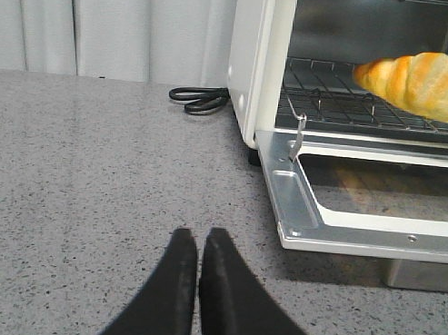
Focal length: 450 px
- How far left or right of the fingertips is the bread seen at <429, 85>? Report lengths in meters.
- 0.193m to the right
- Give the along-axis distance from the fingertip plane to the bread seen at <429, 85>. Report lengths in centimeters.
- Approximately 26.6cm
